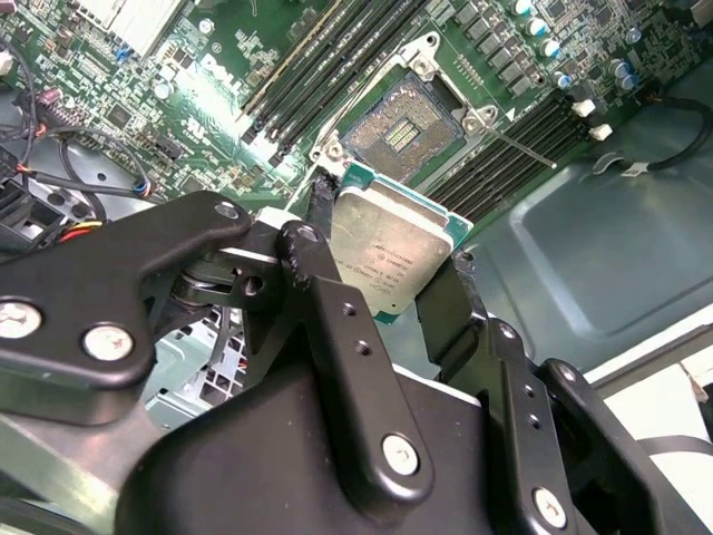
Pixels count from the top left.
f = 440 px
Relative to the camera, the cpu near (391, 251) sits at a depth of 14.8 cm.
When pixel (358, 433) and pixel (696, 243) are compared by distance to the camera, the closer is pixel (358, 433).
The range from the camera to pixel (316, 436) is 6.7 cm.
